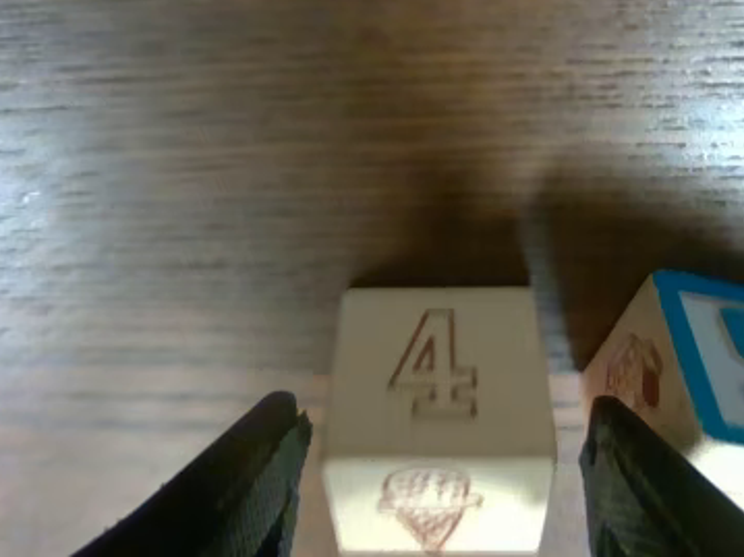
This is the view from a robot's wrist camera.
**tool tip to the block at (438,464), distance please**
About 1.2 centimeters.

